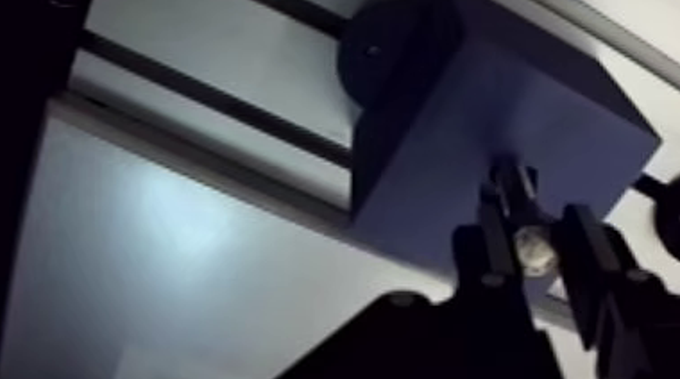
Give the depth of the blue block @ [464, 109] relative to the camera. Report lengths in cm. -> Depth: 19.7 cm.
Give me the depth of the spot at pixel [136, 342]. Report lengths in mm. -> 336 mm.
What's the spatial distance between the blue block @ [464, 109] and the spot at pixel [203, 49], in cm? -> About 11.7 cm.
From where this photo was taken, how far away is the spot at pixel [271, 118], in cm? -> The spot at pixel [271, 118] sits about 28.7 cm away.
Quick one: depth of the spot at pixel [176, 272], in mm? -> The camera is 310 mm from the spot at pixel [176, 272].
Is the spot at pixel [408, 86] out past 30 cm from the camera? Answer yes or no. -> No
